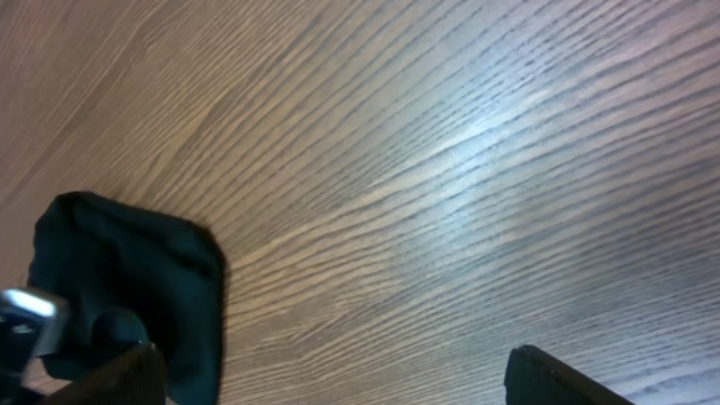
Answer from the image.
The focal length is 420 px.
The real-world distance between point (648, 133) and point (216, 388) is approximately 37cm.
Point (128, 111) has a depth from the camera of 38cm.
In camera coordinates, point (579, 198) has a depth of 24cm.
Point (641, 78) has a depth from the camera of 22cm.
